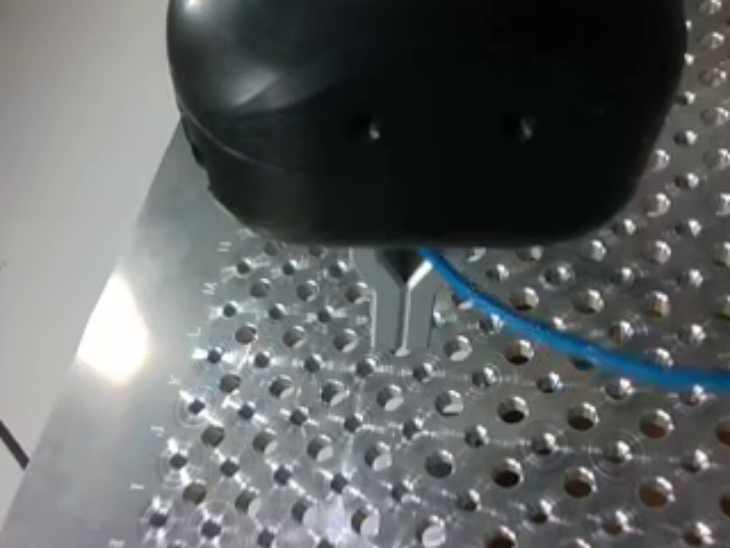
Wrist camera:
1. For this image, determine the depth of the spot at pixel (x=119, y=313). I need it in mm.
About 278 millimetres from the camera.
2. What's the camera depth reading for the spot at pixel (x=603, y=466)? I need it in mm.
The camera is 199 millimetres from the spot at pixel (x=603, y=466).
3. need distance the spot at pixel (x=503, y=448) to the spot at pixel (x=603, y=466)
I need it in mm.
Close to 28 millimetres.
